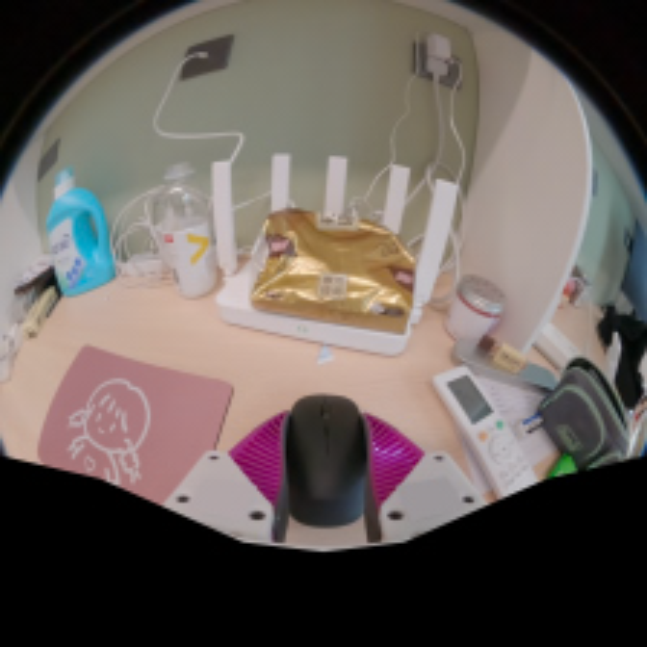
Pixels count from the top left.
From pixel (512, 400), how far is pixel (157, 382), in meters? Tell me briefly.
The vector from pixel (512, 400) to pixel (157, 382) has a length of 0.392 m.
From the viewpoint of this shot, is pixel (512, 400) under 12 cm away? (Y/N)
N.
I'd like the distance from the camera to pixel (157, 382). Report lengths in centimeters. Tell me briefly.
In camera coordinates, pixel (157, 382) has a depth of 21.4 cm.
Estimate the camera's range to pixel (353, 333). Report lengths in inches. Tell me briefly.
Seen from the camera, pixel (353, 333) lies at a depth of 10.0 in.
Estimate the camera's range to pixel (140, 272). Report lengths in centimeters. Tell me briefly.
Pixel (140, 272) sits 36.1 cm from the camera.
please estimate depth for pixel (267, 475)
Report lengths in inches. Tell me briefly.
The estimated depth of pixel (267, 475) from the camera is 3.4 in.
